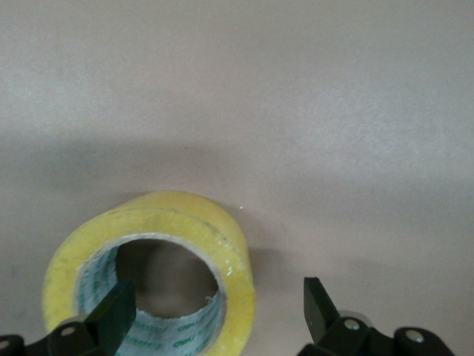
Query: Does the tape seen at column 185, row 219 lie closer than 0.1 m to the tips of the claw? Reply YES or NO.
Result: YES
